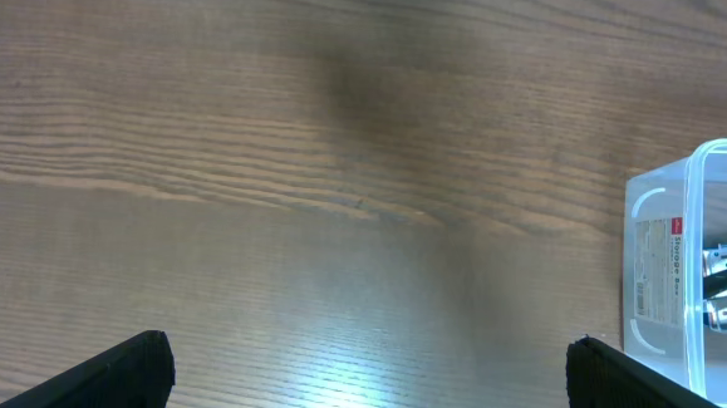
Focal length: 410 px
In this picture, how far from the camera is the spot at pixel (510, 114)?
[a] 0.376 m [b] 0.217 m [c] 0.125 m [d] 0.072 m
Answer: [a] 0.376 m
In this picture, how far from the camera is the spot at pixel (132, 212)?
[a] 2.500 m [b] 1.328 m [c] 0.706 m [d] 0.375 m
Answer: [d] 0.375 m
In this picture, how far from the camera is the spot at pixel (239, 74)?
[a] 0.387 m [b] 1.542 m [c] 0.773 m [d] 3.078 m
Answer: [a] 0.387 m
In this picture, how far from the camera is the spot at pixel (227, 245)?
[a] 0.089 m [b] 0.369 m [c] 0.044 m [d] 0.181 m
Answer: [b] 0.369 m
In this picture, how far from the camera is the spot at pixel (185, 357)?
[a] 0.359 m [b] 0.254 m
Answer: [a] 0.359 m
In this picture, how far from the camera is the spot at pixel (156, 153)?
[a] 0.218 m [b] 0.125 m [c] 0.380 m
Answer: [c] 0.380 m
